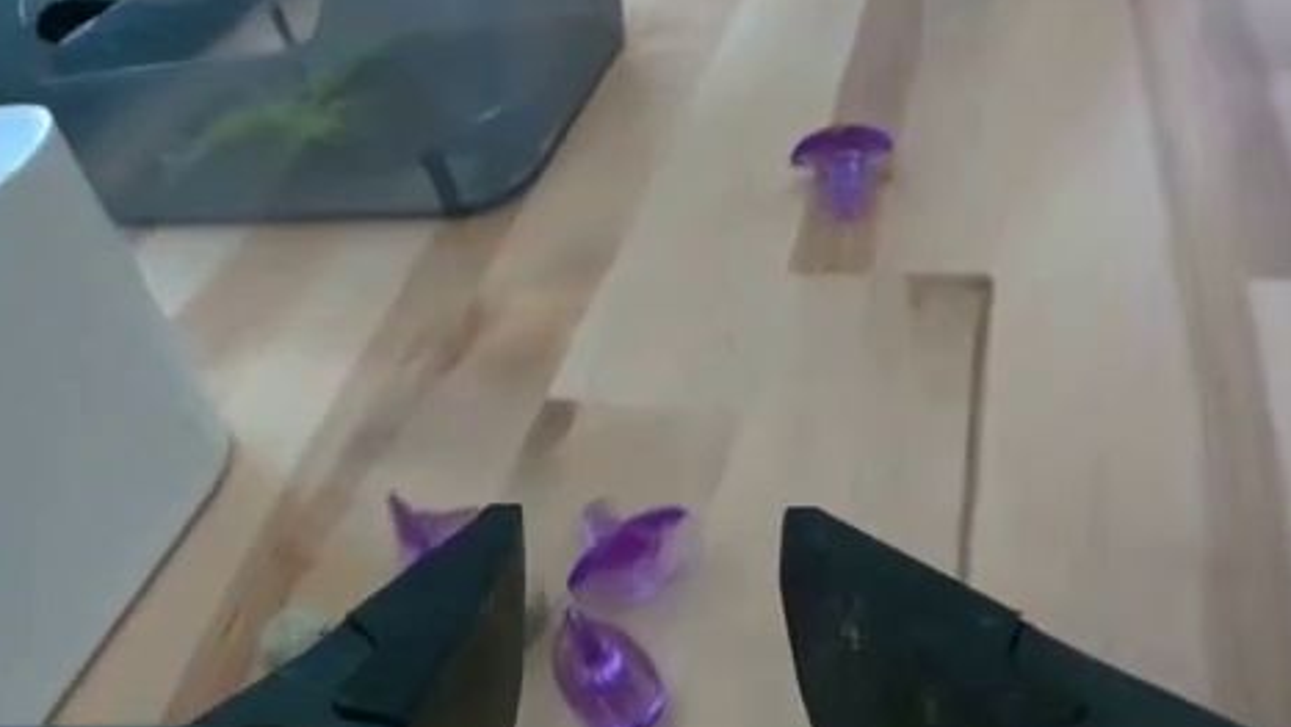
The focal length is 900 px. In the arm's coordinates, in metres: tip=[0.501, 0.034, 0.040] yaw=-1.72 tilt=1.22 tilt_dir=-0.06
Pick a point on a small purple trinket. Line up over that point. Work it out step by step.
Small purple trinket: at (606, 673)
Spot straight below the gripper: (707, 717)
Offset right in the picture: about -0.014 m
Offset up in the picture: about 0.008 m
Picture right, in the arm's axes = (cos(yaw), sin(yaw)) = (cos(-1.72), sin(-1.72)) = (-0.149, -0.989)
Picture up, in the arm's axes = (-sin(yaw), cos(yaw)) = (0.989, -0.149)
Move = offset right * picture right + offset up * picture up = -0.014 * (-0.149, -0.989) + 0.008 * (0.989, -0.149) = (0.010, 0.013) m
New position = tip + move = (0.501, 0.034) + (0.010, 0.013) = (0.511, 0.047) m
Distance to move = sqrt(0.010^2 + 0.013^2) = 0.016 m
Lined up to begin with (within 0.02 m)? 0.016 < 0.02, so yes
